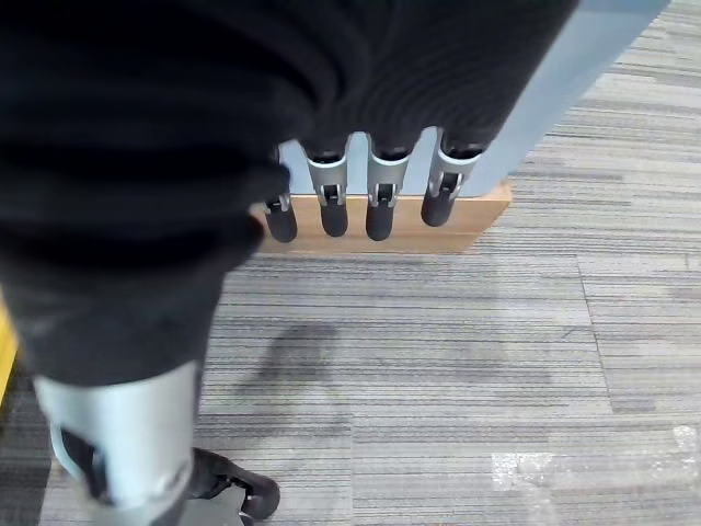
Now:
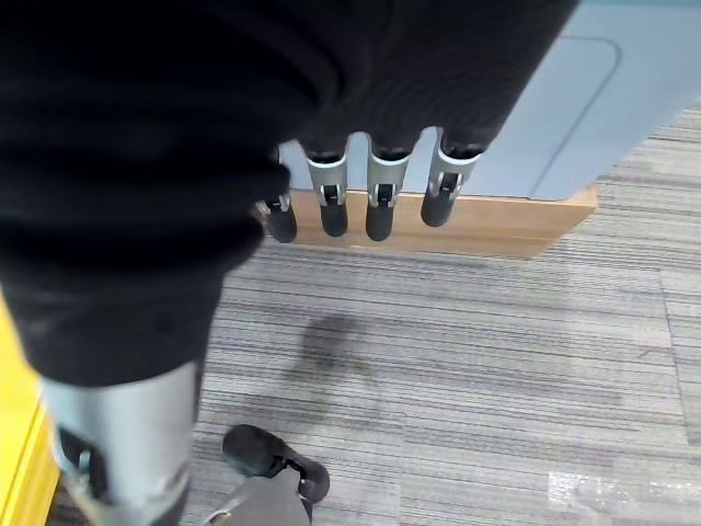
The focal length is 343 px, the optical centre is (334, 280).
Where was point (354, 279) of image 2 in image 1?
[296, 285]
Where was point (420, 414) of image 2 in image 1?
[367, 413]
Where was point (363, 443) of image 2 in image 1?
[312, 450]
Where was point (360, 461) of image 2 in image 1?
[311, 469]
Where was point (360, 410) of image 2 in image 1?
[308, 416]
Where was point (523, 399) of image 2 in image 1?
[463, 387]
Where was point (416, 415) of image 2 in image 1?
[364, 415]
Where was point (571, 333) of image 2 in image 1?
[502, 320]
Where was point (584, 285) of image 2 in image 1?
[511, 274]
